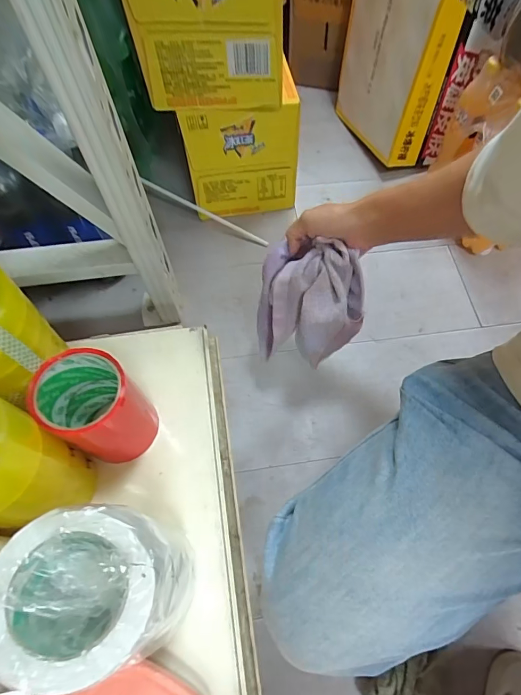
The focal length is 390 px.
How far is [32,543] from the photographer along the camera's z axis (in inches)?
10.89

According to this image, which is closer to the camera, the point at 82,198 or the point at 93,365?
the point at 93,365

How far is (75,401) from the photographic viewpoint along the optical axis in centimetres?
45.4

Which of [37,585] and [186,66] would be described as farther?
[186,66]

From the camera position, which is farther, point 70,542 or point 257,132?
point 257,132

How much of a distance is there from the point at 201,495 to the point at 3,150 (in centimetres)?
41.2

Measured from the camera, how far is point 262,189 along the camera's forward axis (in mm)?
814

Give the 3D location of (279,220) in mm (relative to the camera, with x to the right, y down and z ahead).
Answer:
(45, -258, 854)

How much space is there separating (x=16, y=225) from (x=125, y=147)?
249 millimetres

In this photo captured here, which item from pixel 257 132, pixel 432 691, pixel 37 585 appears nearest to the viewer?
pixel 37 585

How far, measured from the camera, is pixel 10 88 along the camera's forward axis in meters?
0.534

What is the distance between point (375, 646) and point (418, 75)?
875mm

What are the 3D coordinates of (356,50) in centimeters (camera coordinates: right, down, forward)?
(19.9, -58.6, 84.5)

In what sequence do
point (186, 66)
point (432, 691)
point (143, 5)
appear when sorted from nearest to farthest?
point (432, 691) → point (143, 5) → point (186, 66)

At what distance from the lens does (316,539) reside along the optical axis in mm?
321

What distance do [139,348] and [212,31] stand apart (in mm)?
435

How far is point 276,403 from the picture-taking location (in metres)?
0.650

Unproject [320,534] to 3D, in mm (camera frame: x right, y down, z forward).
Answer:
(53, 165, 323)

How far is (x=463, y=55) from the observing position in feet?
2.399

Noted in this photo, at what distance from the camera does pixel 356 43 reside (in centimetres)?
83.5

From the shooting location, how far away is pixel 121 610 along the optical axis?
25.4 centimetres

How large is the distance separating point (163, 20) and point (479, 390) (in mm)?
599

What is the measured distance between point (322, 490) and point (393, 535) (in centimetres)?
8.4
